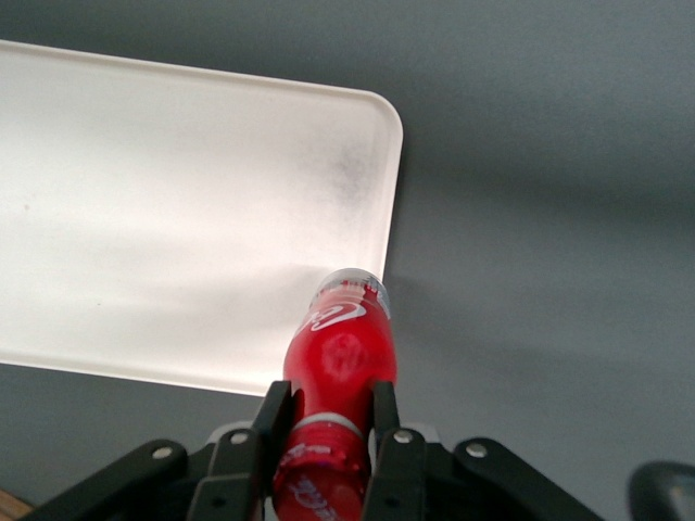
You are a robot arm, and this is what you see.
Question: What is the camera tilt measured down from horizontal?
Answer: 82°.

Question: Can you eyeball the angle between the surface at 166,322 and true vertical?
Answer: 89°.

